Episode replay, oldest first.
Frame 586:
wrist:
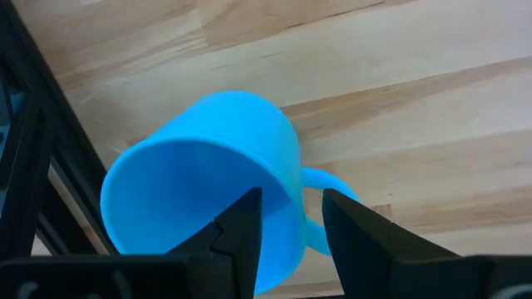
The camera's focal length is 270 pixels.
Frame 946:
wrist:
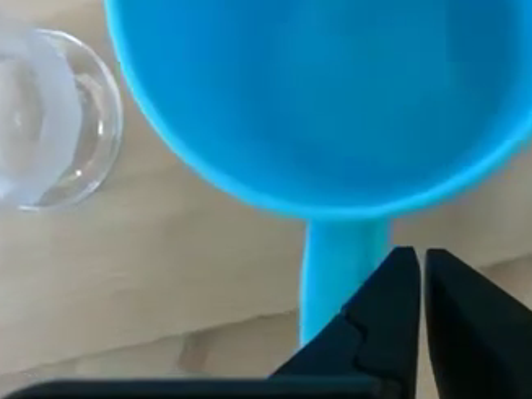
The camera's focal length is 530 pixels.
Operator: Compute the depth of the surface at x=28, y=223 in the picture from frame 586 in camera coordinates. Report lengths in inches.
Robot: 6.1 inches
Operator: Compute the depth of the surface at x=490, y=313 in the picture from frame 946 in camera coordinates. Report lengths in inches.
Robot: 2.8 inches
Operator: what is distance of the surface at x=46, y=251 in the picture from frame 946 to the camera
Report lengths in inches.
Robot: 9.1 inches
